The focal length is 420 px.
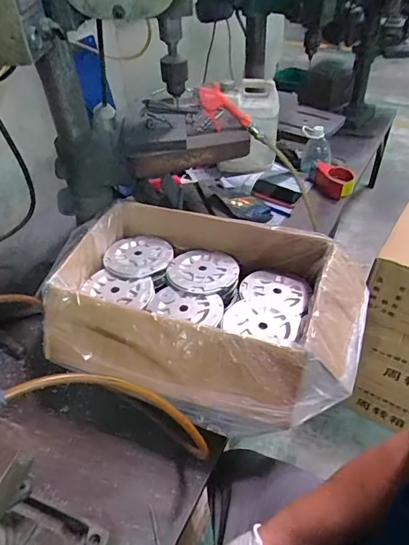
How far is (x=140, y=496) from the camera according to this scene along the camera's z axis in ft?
2.206

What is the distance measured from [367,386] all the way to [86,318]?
968 mm

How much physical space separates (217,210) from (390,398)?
78.5 cm

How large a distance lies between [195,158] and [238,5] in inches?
34.19

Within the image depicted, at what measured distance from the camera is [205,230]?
0.838 meters

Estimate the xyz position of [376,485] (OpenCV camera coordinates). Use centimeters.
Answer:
(19.7, 24.4, 48.2)

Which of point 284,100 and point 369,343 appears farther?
point 284,100

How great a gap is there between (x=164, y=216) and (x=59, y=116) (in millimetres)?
290

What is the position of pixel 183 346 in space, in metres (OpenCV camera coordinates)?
(-0.032, 0.112, 0.639)

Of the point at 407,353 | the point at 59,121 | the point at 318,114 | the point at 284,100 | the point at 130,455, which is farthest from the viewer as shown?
the point at 284,100

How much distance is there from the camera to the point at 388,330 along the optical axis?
1119 mm

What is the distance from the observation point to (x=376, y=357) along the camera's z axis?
3.926 feet

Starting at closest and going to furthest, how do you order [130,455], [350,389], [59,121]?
[350,389], [130,455], [59,121]

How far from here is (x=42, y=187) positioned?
1.421m

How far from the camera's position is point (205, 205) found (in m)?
1.098

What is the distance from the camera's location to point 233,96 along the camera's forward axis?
118.1 centimetres

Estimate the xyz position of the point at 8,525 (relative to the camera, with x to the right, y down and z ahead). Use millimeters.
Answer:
(-262, 339, 563)

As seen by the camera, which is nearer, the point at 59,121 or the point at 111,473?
the point at 111,473

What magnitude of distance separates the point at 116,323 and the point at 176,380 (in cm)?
13.2

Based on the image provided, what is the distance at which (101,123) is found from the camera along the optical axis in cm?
99.0

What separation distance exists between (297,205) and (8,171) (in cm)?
89.9

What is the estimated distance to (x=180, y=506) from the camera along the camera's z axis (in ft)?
2.157

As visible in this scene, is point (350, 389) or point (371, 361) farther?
point (371, 361)
